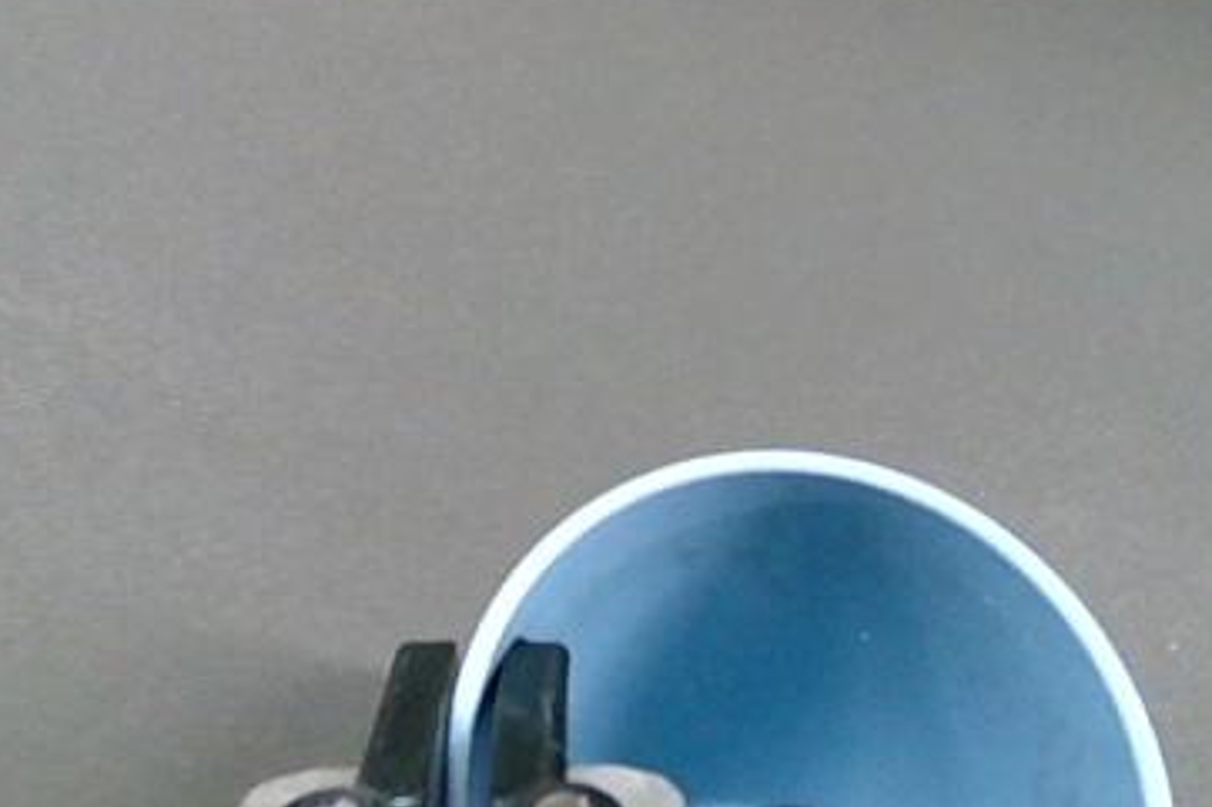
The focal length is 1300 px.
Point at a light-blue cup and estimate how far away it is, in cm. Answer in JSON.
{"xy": [798, 627], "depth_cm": 18.7}
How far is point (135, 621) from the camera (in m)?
0.238
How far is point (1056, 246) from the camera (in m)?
0.294
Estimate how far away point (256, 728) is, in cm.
23.3
